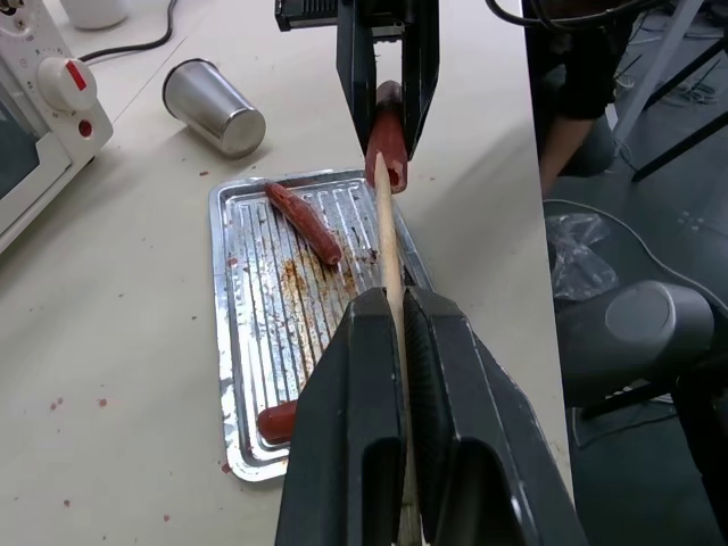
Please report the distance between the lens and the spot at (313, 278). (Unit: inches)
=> About 11.8 inches
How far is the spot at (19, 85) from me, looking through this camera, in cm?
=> About 30.0 centimetres
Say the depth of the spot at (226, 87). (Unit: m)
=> About 0.379 metres
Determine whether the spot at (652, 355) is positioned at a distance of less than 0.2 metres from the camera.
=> No
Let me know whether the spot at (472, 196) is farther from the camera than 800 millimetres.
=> No
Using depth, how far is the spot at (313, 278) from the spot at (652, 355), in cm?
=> About 31.6 centimetres
